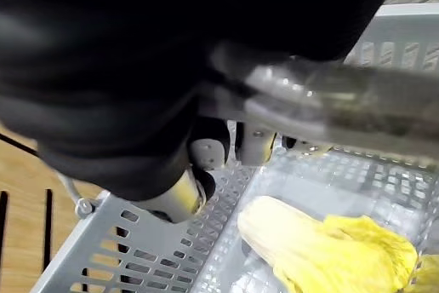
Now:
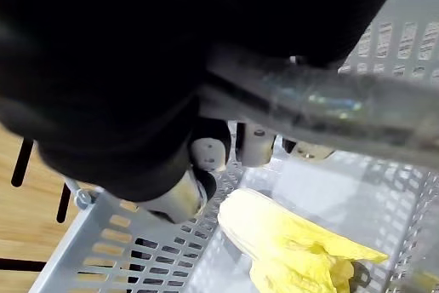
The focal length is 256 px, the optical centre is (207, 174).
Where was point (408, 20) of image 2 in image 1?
hidden
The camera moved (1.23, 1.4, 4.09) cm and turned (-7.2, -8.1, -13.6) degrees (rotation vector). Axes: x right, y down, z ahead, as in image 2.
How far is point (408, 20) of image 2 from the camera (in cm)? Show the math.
In image 1: hidden, so can't triangulate
Depth by eye ~ 17.1 cm
